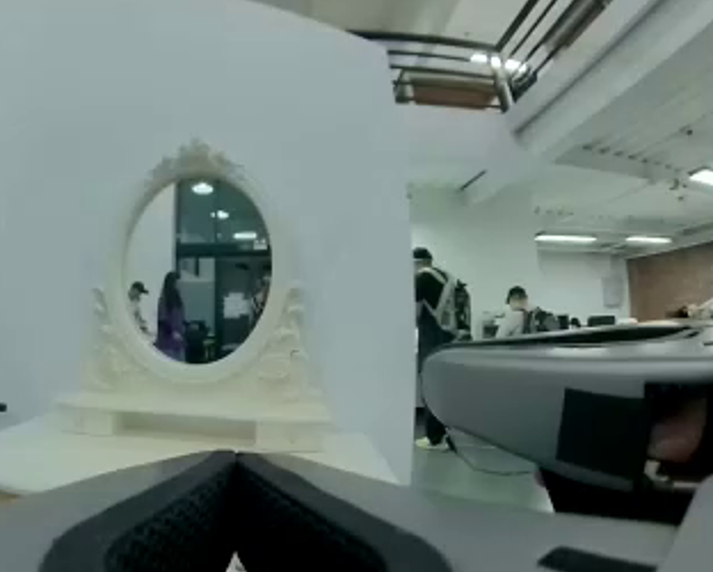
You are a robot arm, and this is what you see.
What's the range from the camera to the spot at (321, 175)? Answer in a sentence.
It's 1005 mm away.

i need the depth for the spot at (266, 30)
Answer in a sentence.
It's roughly 1032 mm from the lens.

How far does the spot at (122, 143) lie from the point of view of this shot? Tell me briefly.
Around 869 mm.

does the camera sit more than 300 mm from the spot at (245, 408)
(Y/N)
Y

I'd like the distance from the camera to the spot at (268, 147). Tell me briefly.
972 mm from the camera.

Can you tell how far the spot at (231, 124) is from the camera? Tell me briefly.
Depth: 953 mm.

